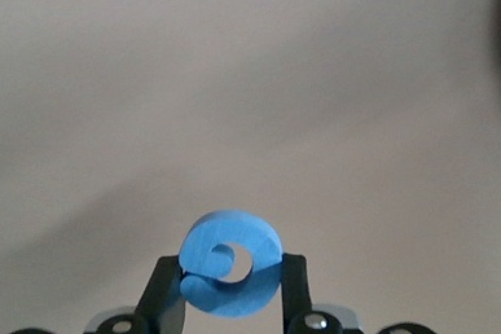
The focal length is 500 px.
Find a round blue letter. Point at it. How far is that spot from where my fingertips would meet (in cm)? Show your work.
Where the fingertips would meet: at (230, 282), depth ~ 16.4 cm
Round blue letter: at (228, 262), depth ~ 14.9 cm
Ahead = object depth - fingertip depth = 14.9 - 16.4 = -1.5 cm
Right of the fingertips ~ 0.1 cm
Down from the fingertips ~ -1.2 cm
Straight-line distance = sqrt(ahead**2 + right**2 + down**2) = sqrt((-1.5)**2 + 0.1**2 + (-1.2)**2) = 1.9 cm
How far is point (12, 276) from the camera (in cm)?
24.1
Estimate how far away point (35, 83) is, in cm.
22.5
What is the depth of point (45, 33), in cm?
22.1
